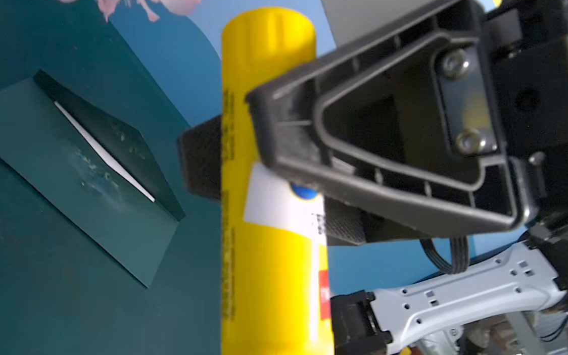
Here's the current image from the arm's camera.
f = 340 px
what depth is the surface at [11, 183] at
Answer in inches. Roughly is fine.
Its depth is about 10 inches.
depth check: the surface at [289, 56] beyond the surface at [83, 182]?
no
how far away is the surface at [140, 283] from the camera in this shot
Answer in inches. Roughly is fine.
Approximately 13 inches.
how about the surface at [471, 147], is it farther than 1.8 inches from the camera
yes
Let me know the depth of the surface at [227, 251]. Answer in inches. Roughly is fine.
Depth: 3 inches.
